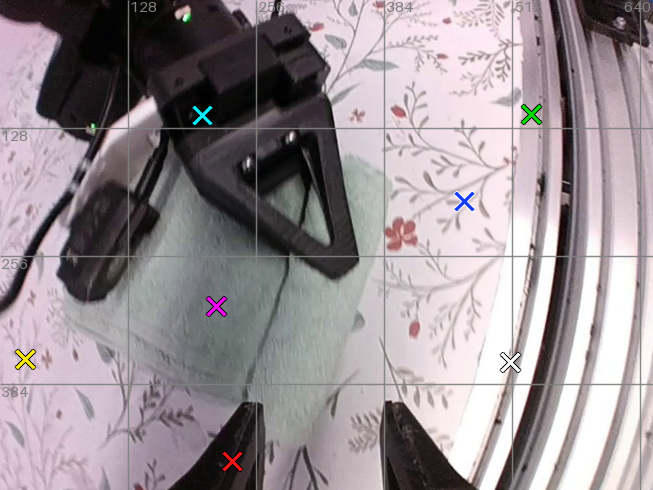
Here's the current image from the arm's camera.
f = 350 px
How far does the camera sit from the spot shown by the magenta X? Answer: Somewhere near 178 millimeters.
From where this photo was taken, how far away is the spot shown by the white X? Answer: About 158 millimeters.
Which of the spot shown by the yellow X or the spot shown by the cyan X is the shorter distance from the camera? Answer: The spot shown by the cyan X is closer to the camera.
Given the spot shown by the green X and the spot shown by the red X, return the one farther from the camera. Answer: The spot shown by the green X is the more distant one.
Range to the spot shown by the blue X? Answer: Its depth is about 180 millimeters.
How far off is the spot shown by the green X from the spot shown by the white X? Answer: My estimate is 151 millimeters.
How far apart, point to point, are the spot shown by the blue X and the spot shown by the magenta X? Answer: I'd say 143 millimeters.
